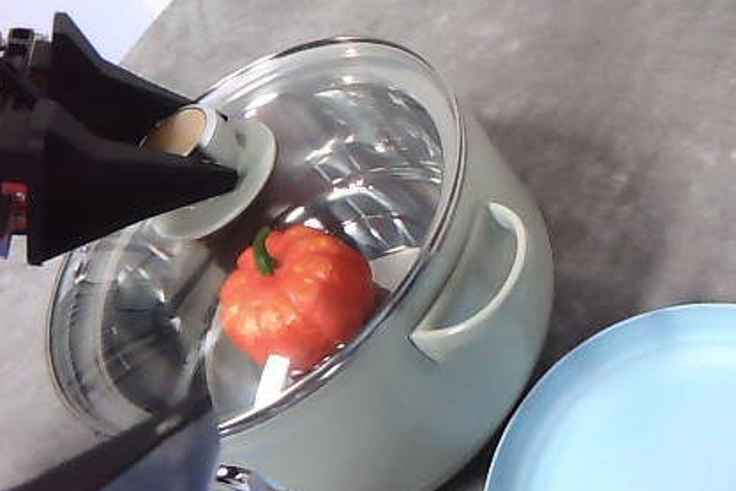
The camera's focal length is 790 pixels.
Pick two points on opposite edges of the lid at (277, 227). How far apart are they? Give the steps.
Actual size ≈ 23.0 cm
Edges: (106, 430), (420, 59)
Size in the image = √((420 - 106)² + (430 - 59)²) = 486 px
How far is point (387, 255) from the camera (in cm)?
50.3
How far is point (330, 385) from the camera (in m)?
0.318
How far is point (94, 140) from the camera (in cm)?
32.3
